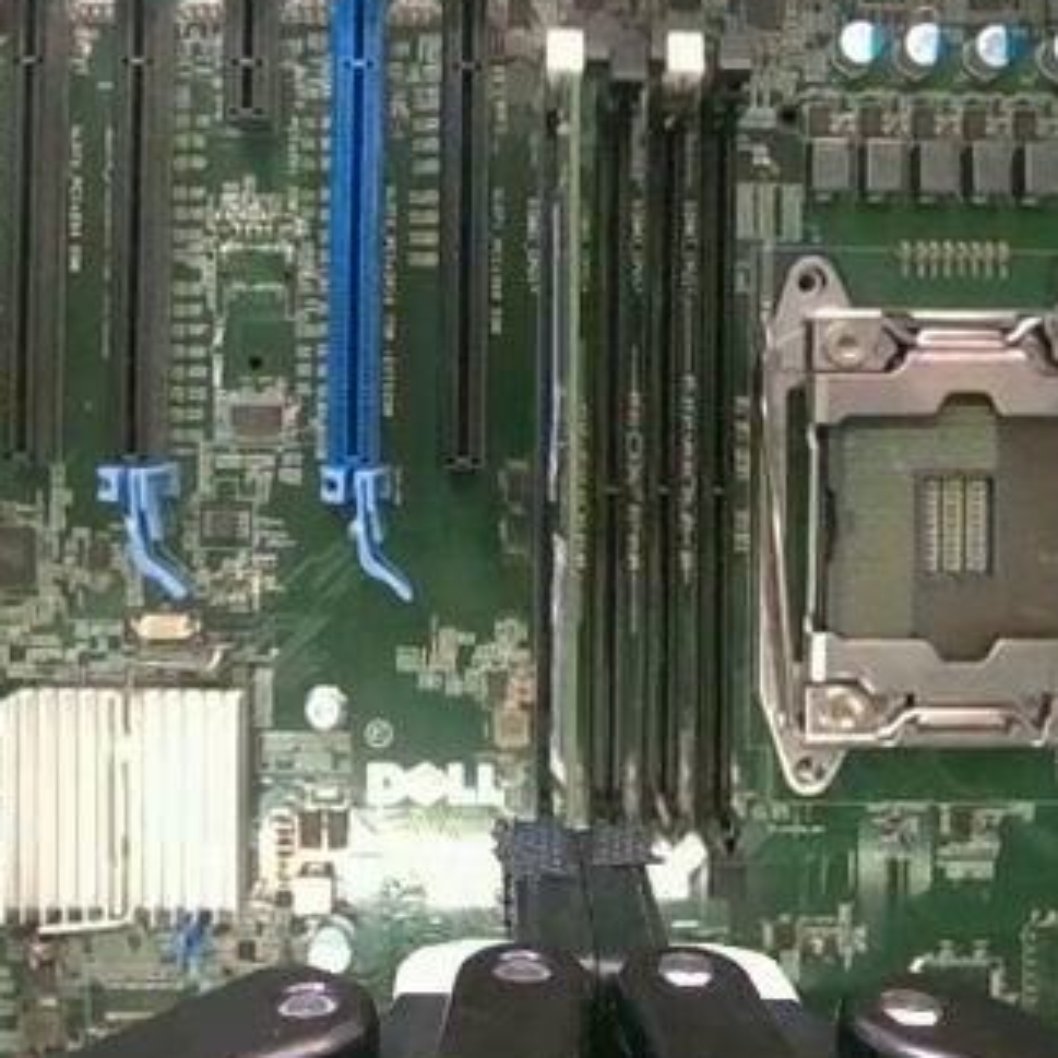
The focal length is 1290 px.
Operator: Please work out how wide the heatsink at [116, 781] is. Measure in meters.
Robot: 0.045 meters
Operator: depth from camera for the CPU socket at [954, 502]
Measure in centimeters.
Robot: 25.1 centimeters
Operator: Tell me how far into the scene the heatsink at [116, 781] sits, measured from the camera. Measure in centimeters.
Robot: 23.9 centimeters
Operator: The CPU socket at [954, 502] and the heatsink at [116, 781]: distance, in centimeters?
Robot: 16.8 centimeters
